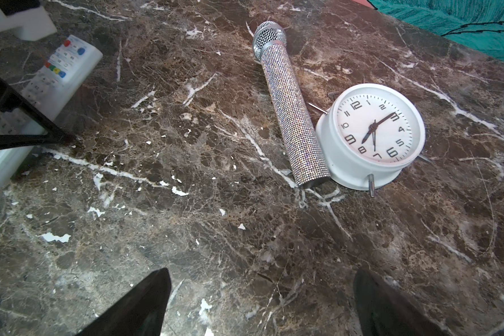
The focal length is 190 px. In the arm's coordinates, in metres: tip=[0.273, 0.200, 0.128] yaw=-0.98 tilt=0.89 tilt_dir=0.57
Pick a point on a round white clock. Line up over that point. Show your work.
Round white clock: pixel (373, 132)
Where the gripper would land: (255, 272)
Error right in the image ~ 0.131 m
Error up in the image ~ 0.134 m
Image right, in the arm's axes = (cos(yaw), sin(yaw)) = (cos(-0.98), sin(-0.98)) = (0.557, -0.830)
Image up, in the arm's axes = (-sin(yaw), cos(yaw)) = (0.830, 0.557)
Move = error right * image right + error up * image up = 0.131 * (0.557, -0.830) + 0.134 * (0.830, 0.557) = (0.184, -0.034) m
New position = tip + move = (0.273, 0.200) + (0.184, -0.034) = (0.457, 0.166) m
Distance to move = sqrt(0.184**2 + (-0.034)**2) = 0.187 m
Lined up to begin with (within 0.02 m)? 0.187 >= 0.02, so no
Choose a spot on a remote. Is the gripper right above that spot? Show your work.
Remote: pixel (65, 64)
Where the gripper would land: (255, 272)
Error right in the image ~ -0.226 m
Error up in the image ~ 0.211 m
Image right, in the arm's axes = (cos(yaw), sin(yaw)) = (cos(-0.98), sin(-0.98)) = (0.557, -0.830)
Image up, in the arm's axes = (-sin(yaw), cos(yaw)) = (0.830, 0.557)
Move = error right * image right + error up * image up = -0.226 * (0.557, -0.830) + 0.211 * (0.830, 0.557) = (0.049, 0.305) m
New position = tip + move = (0.273, 0.200) + (0.049, 0.305) = (0.322, 0.505) m
Distance to move = sqrt(0.049**2 + 0.305**2) = 0.309 m
Lined up (within 0.02 m)? 0.309 >= 0.02, so no
